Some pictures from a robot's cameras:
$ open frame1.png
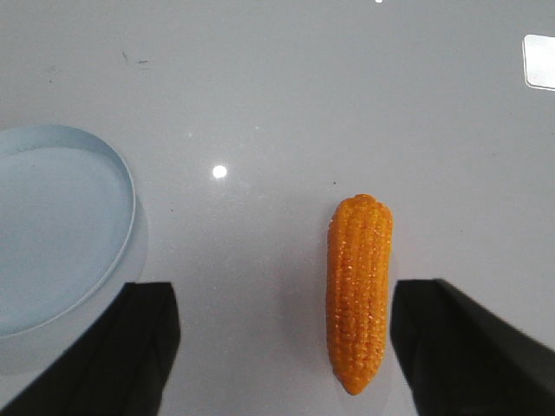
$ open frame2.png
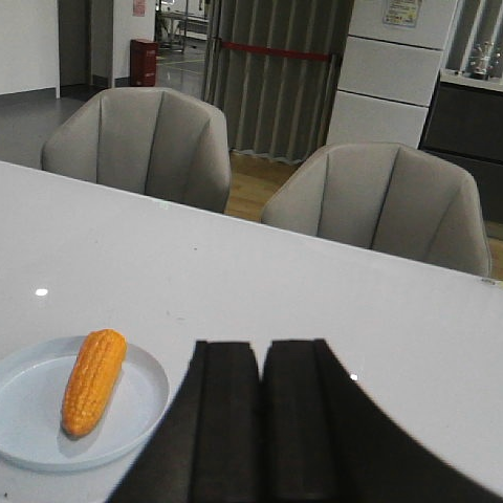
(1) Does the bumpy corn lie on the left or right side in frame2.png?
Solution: Left
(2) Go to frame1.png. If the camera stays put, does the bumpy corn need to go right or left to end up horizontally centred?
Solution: Left
